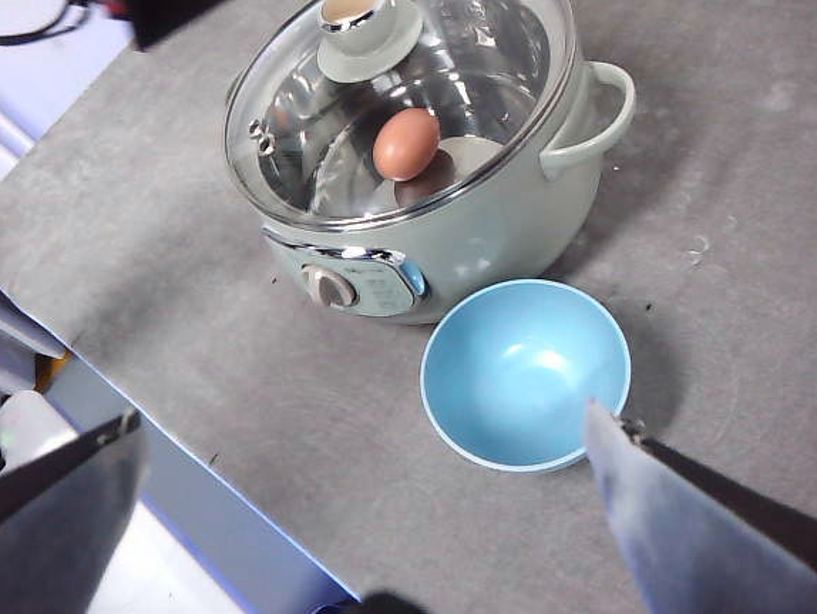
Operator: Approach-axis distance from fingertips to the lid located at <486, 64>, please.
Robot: 38.1 cm
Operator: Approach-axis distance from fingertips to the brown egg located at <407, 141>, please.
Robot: 35.0 cm
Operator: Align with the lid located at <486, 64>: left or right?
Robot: right
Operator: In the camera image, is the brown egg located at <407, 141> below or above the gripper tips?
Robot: above
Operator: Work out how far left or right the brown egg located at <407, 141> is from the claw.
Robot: right by 2.6 cm
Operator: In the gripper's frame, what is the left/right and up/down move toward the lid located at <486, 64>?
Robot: right by 8.3 cm and up by 6.5 cm
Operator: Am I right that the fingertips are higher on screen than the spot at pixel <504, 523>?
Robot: yes
